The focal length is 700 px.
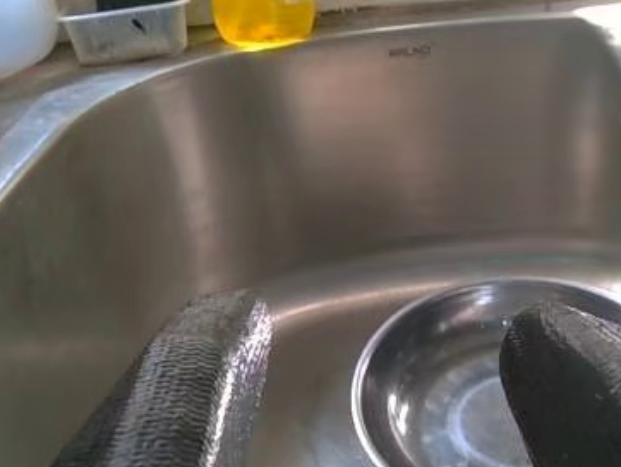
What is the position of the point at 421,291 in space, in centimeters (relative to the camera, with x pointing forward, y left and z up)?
(51.1, -8.2, -4.2)

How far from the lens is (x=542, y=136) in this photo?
1.645ft

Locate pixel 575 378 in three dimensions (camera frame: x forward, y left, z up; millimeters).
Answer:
(77, -30, -16)

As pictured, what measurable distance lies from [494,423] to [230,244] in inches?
8.29

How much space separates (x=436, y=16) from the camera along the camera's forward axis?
496 millimetres

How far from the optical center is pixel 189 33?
1.673 feet

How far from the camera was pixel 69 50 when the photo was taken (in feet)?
1.596

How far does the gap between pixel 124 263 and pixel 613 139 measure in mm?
343

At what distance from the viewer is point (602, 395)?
71 mm

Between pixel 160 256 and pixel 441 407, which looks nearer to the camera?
pixel 441 407

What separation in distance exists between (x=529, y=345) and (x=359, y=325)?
397 mm

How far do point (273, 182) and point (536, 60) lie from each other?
0.662 feet

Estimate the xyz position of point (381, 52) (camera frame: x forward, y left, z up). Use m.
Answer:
(0.483, -0.049, 0.125)

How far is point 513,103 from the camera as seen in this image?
495mm

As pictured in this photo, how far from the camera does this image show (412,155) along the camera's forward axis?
0.507 metres

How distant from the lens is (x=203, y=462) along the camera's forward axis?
0.062 m

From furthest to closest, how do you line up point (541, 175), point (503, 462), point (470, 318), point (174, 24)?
point (541, 175)
point (174, 24)
point (470, 318)
point (503, 462)

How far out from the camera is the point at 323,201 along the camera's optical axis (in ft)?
1.655

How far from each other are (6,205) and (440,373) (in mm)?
233

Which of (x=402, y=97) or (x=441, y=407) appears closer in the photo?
(x=441, y=407)

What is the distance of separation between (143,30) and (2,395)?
278 millimetres

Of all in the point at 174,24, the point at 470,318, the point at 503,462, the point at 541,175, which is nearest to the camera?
the point at 503,462
